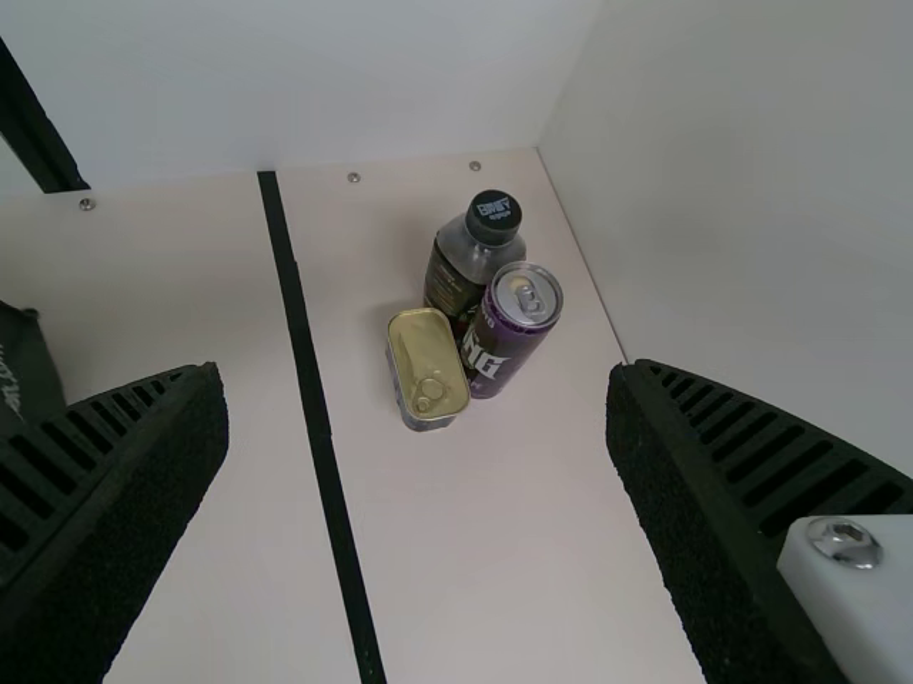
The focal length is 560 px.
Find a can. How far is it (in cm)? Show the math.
Position in the image: (518, 312)
Endpoints: (475, 316), (535, 346)
Span in pixels = √((535 − 475)² + (346 − 316)²) = 67 px
Real span ≈ 5.0 cm
Depth = focal length × real span / span in pixels = 560 × 5.0 / 67 = 41.8 cm
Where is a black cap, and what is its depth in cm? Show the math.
Position in the image: (492, 217)
Endpoints: (485, 244), (502, 192)
Span in pixels = √((502 − 485)² + (244 − 192)²) = 55 px
Real span ≈ 4.1 cm
Depth = focal length × real span / span in pixels = 560 × 4.1 / 55 = 41.7 cm
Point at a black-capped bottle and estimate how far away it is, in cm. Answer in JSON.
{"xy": [480, 241], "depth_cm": 42.0}
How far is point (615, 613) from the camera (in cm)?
46.7
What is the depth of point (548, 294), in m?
0.407
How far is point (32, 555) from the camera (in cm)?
6.2
